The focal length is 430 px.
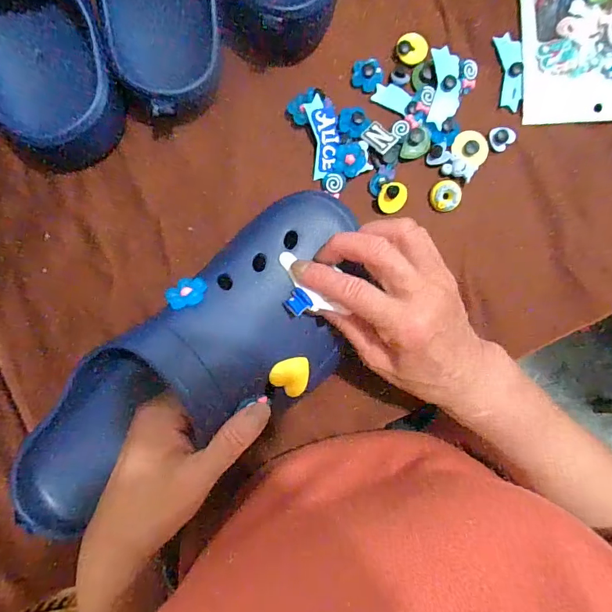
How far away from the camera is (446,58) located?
0.34 meters

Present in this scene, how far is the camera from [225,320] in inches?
10.43

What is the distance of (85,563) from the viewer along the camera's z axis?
254mm

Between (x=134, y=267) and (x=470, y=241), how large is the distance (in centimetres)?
27.3

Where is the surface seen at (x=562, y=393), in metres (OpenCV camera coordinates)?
(0.608, 0.207, 1.018)

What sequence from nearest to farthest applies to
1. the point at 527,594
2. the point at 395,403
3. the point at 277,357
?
1. the point at 527,594
2. the point at 277,357
3. the point at 395,403

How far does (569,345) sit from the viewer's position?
40.84 inches

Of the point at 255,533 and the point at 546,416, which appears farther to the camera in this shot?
the point at 546,416

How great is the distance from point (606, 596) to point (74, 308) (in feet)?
1.19

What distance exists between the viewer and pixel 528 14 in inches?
14.09

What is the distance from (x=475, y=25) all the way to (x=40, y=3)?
1.112ft

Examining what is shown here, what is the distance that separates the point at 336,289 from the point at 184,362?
9.8cm

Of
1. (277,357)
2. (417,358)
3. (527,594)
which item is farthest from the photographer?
(277,357)

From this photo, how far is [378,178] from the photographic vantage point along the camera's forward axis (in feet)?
1.13

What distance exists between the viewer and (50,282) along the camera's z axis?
0.34 m

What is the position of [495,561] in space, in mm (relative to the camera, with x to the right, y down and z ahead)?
(82, 111, 186)

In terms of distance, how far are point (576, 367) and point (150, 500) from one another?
3.557ft

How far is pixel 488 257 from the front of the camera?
0.35m

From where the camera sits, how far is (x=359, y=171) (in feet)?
1.12

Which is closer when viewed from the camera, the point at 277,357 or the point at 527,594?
the point at 527,594

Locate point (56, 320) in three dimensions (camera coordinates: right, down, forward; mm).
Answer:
(-194, 11, 333)

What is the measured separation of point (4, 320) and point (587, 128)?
1.622 feet

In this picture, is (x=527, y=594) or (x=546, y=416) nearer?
(x=527, y=594)
